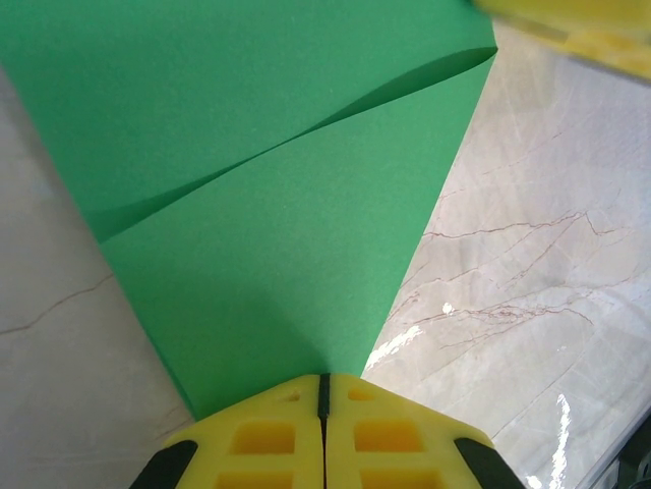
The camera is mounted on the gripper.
Relative to the camera, the spot at column 271, row 438 is deeper than the spot at column 50, row 36 by 0.8 inches.
The real-world distance between the spot at column 516, row 357 and the spot at column 395, row 74 is approximately 4.3 inches.
From the viewpoint of this photo, the spot at column 282, row 156 is 2.8 inches away.
The segment joining the spot at column 50, row 36 and the spot at column 274, row 86 has a length of 1.2 inches.
